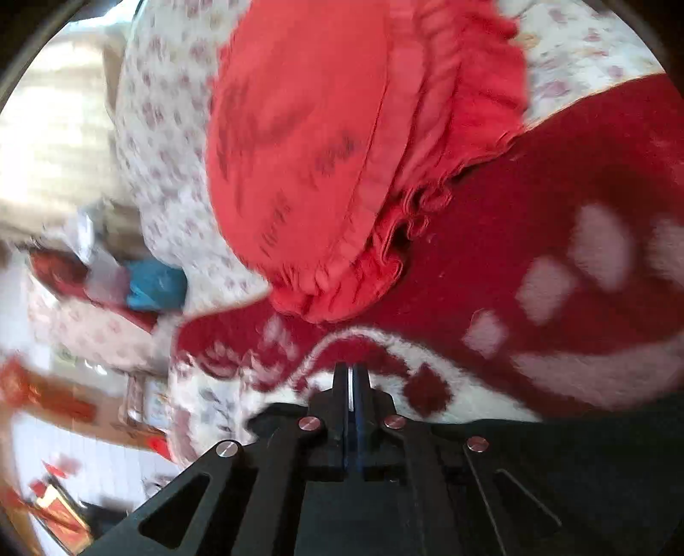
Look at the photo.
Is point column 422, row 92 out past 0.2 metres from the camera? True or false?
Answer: false
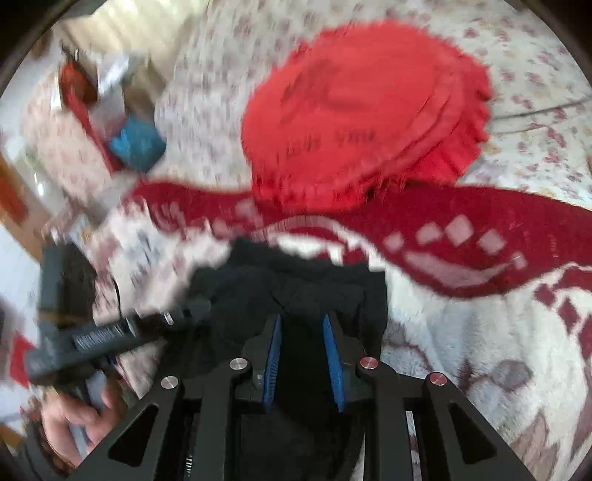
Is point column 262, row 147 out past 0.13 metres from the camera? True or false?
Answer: true
